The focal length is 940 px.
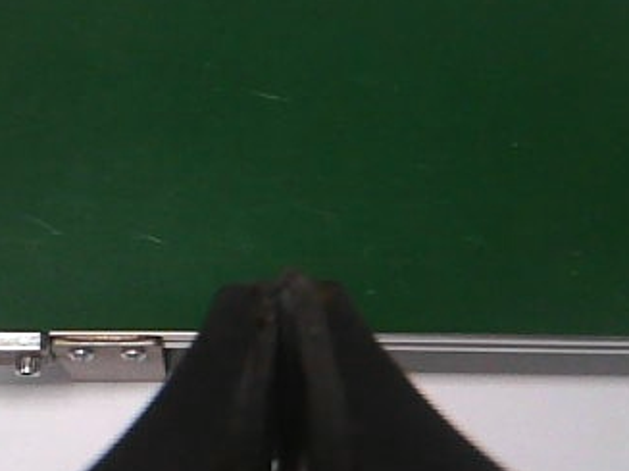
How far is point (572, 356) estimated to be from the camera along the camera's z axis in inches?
14.66

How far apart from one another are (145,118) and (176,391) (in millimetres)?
227

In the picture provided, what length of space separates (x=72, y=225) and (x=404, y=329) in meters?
0.11

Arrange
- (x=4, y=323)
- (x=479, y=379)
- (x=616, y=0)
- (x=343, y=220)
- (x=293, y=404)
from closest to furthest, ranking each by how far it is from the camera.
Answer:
(x=293, y=404) → (x=4, y=323) → (x=343, y=220) → (x=616, y=0) → (x=479, y=379)

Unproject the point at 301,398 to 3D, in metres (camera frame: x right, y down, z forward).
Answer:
(-0.001, 0.016, 0.099)

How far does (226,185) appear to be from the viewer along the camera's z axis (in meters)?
0.30

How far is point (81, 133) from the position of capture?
30.3cm

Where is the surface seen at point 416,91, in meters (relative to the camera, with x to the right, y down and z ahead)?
(0.035, -0.049, 0.321)

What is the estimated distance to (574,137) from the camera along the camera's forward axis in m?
0.32

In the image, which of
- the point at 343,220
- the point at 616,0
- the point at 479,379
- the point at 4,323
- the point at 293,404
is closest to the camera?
the point at 293,404

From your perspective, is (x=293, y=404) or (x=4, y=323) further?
(x=4, y=323)

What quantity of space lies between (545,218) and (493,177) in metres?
0.02

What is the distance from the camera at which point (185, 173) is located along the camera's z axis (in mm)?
303

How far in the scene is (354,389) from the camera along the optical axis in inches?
3.40

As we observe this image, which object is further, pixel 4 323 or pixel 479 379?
pixel 479 379

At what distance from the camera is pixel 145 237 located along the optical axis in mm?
295

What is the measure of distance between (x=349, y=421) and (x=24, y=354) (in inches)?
8.75

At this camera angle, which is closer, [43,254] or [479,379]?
[43,254]

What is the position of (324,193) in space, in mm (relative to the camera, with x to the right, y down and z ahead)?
(3, -14, 306)

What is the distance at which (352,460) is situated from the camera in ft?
0.25

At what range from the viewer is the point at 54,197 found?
0.29 m

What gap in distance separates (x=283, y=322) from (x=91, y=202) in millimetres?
200
